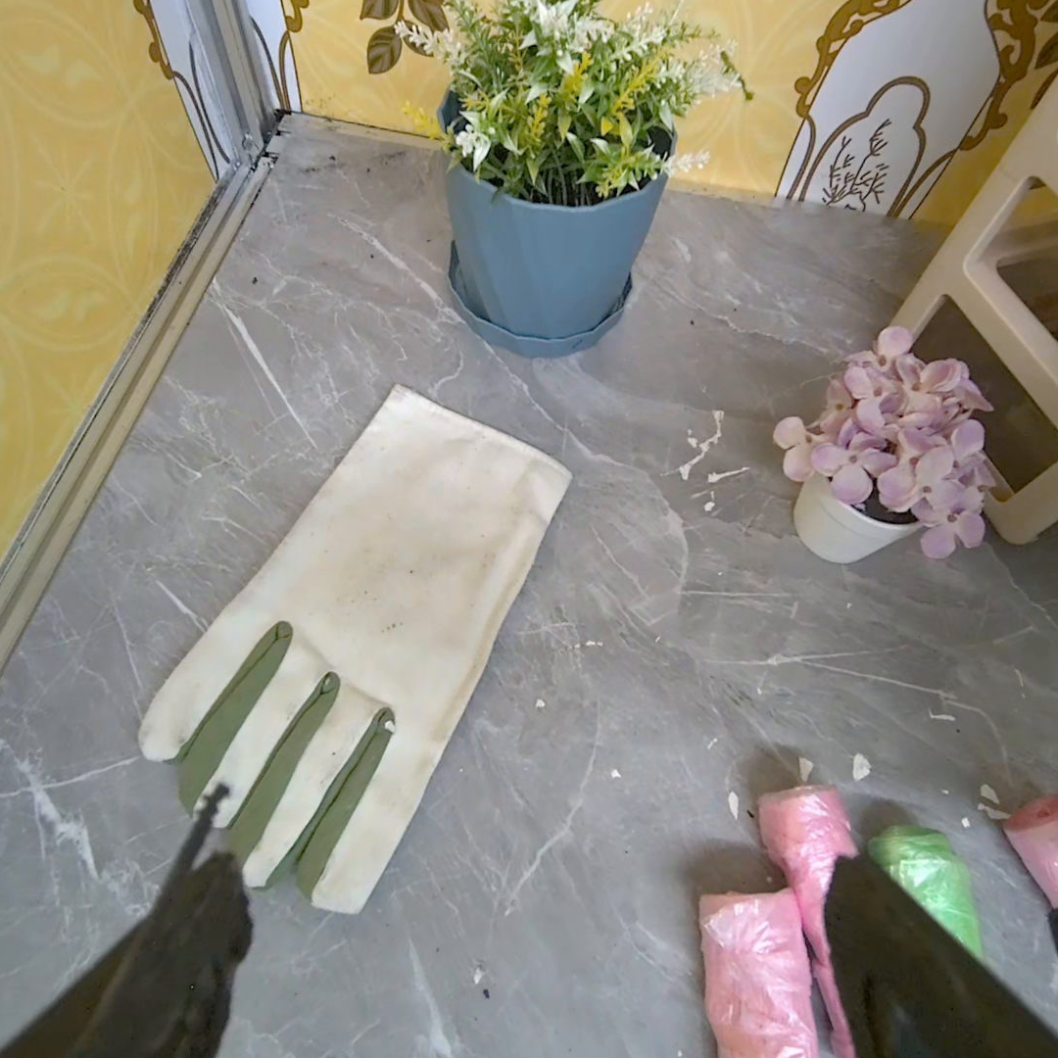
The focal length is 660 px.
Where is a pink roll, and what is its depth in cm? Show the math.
Pixel: (760, 1013)
Endpoints: (709, 1017), (810, 1005)
Size in the image = sqrt((810 - 709)^2 + (1017 - 1005)^2) = 102 px
True size ≈ 4.0 cm
Depth = focal length * true size / size in the image = 660 * 4.0 / 102 = 25.9 cm
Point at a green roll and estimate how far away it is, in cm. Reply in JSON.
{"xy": [917, 858], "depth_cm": 29.3}
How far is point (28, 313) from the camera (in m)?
0.401
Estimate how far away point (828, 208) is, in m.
0.555
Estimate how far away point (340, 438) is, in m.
0.415
